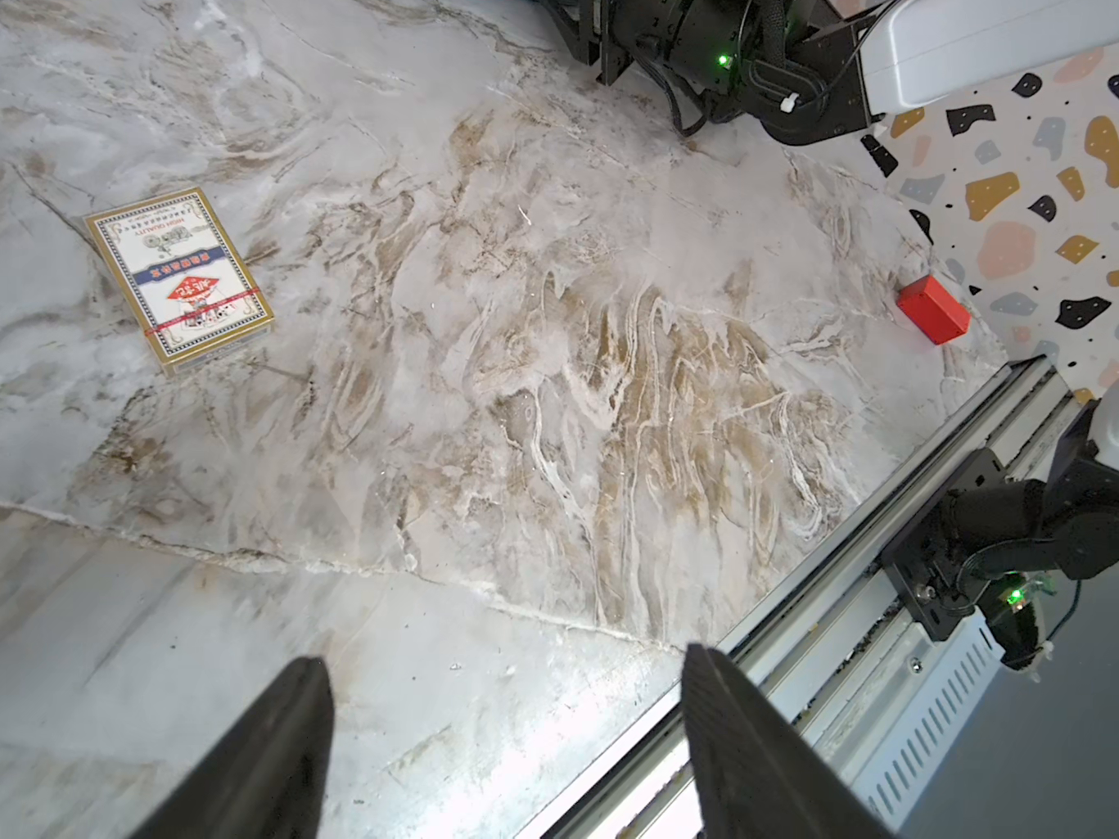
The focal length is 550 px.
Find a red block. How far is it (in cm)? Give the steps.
Location: (936, 312)
Endpoints: (909, 286), (959, 335)
Size in pixels = √((959 - 909)² + (335 - 286)²) = 70 px
Physical size ≈ 6.6 cm
Distance = focal length · physical size / size in pixels = 550 · 6.6 / 70 = 51.9 cm
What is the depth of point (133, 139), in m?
0.324
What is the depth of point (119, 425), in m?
0.272
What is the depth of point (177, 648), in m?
0.250
